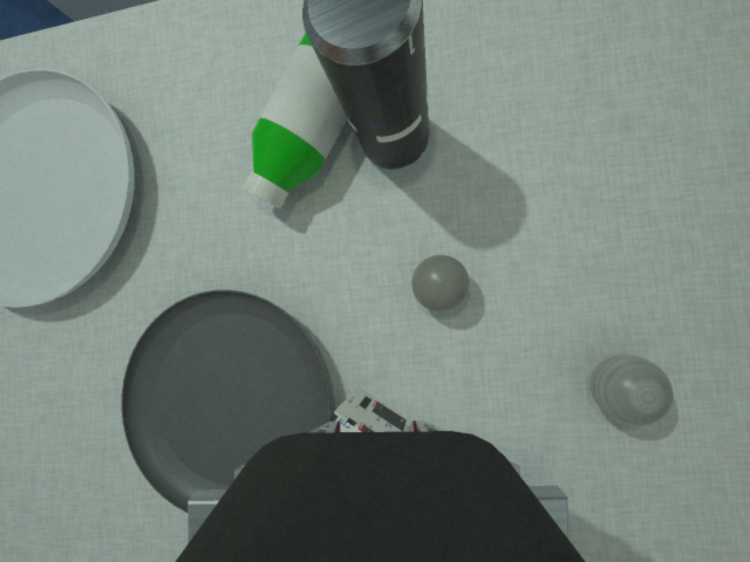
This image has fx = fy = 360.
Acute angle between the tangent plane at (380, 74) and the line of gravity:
0°
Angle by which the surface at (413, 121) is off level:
90°
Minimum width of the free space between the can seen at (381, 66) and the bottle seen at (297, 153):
0.6 centimetres
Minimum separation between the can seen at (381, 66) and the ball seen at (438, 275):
7.4 centimetres
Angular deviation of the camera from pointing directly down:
10°
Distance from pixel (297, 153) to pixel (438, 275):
12.7 centimetres
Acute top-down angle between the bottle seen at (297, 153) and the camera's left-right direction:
61°
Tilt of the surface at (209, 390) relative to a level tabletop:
0°
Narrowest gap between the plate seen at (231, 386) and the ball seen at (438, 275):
8.1 centimetres
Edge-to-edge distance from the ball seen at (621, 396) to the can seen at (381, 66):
18.8 centimetres
